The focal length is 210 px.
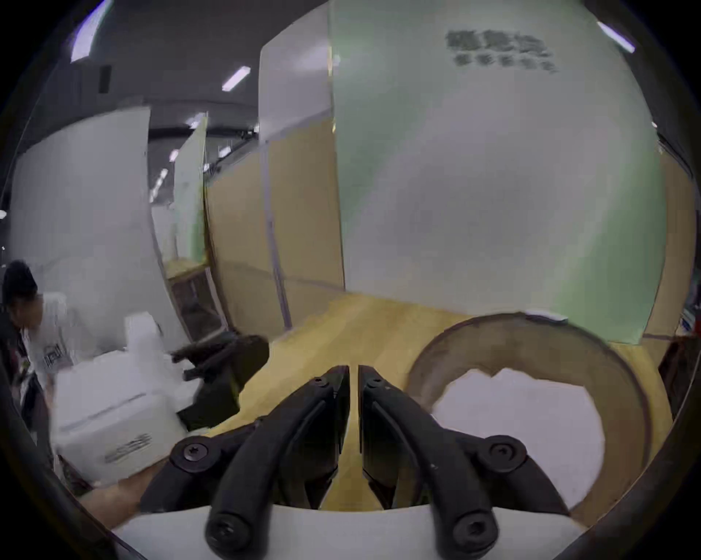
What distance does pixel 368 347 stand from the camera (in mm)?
454

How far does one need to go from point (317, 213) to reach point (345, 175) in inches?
7.38

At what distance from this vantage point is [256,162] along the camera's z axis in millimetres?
877

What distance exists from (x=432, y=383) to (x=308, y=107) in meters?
0.944

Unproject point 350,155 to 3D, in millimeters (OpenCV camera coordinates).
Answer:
(1, -395, 582)

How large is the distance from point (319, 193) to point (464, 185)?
0.488 m

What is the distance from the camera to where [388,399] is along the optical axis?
73 millimetres

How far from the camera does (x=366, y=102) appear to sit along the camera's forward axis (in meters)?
0.480

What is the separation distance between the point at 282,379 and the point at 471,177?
0.633 m

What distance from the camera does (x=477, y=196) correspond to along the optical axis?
42.7 centimetres

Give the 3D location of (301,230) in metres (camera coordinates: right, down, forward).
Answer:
(-0.203, -0.205, 0.825)

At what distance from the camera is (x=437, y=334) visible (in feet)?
1.542

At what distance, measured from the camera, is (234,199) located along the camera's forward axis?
111.0cm

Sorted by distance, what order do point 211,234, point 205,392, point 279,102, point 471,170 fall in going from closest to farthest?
1. point 205,392
2. point 471,170
3. point 279,102
4. point 211,234

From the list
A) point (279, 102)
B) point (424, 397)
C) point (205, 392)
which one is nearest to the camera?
point (205, 392)

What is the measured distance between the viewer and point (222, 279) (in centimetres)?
164.5

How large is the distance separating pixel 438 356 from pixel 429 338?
6.6cm

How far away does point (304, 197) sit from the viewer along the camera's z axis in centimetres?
75.6

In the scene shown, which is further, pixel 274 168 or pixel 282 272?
pixel 282 272

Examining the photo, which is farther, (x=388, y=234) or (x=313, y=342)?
(x=388, y=234)

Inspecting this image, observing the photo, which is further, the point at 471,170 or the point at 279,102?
the point at 279,102

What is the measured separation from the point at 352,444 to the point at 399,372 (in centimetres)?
17.3

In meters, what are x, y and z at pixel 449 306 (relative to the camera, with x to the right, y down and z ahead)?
(0.296, 0.078, 0.569)
